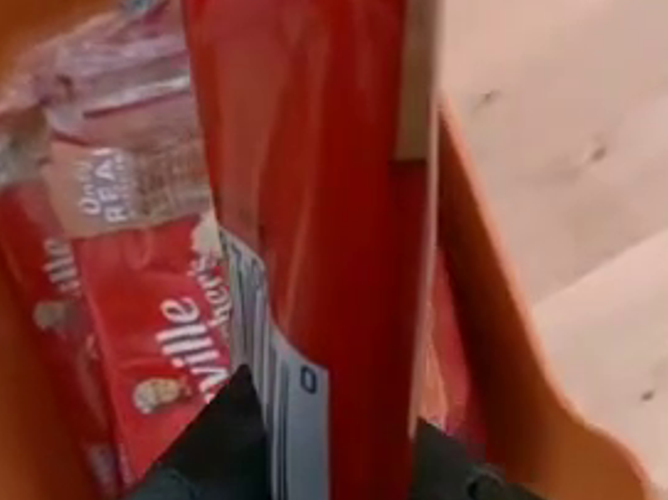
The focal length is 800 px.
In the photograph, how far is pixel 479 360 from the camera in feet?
0.99

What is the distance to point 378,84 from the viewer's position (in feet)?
0.21

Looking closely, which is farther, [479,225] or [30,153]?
[30,153]

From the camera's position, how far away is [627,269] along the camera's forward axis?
34.9cm

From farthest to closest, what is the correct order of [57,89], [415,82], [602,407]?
[602,407] → [57,89] → [415,82]

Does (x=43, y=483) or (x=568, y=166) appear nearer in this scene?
(x=43, y=483)

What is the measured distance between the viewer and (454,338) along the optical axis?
291 millimetres

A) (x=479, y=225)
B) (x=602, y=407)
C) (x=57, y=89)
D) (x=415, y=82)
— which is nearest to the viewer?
(x=415, y=82)

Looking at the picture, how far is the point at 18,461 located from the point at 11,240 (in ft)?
0.30

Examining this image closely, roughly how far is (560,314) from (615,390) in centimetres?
3.9

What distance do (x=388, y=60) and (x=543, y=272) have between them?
296mm

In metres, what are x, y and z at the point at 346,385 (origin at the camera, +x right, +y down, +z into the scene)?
(0.001, 0.012, 0.069)

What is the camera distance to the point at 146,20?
0.31 meters

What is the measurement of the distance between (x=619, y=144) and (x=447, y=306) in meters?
0.12

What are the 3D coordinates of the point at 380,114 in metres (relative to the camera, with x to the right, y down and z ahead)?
(0.003, -0.011, 0.064)

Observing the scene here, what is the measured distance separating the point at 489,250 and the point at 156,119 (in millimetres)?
128

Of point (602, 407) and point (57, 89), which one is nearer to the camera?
point (57, 89)

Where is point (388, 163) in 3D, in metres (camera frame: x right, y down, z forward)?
(0.004, -0.007, 0.065)

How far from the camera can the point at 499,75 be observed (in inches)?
13.70

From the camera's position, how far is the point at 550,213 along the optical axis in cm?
34.7

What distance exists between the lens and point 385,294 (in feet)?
0.22

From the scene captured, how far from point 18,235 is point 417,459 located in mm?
265

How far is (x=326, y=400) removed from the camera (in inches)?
2.78
